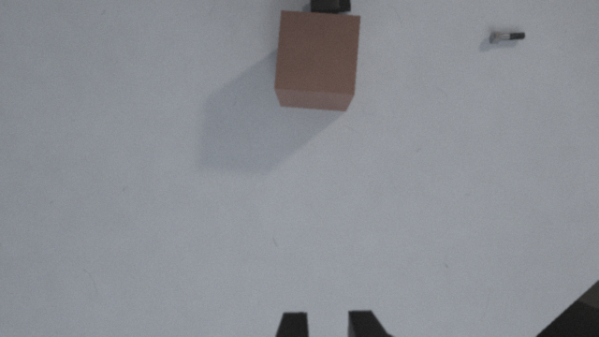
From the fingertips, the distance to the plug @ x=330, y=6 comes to 27.0 cm.
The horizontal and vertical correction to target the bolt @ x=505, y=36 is 17.0 cm right and 12.1 cm up.
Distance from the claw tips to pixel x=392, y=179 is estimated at 21.1 cm.
